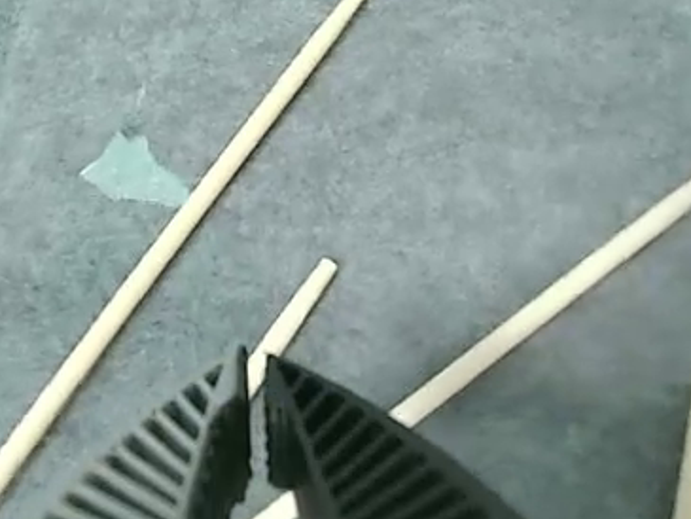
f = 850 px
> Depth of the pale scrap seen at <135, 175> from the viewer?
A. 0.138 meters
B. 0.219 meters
B
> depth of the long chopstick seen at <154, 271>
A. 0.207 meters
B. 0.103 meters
A
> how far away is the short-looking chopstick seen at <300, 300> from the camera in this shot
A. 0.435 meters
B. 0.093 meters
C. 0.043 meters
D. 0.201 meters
D
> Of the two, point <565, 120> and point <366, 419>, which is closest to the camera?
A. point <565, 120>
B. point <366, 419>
B
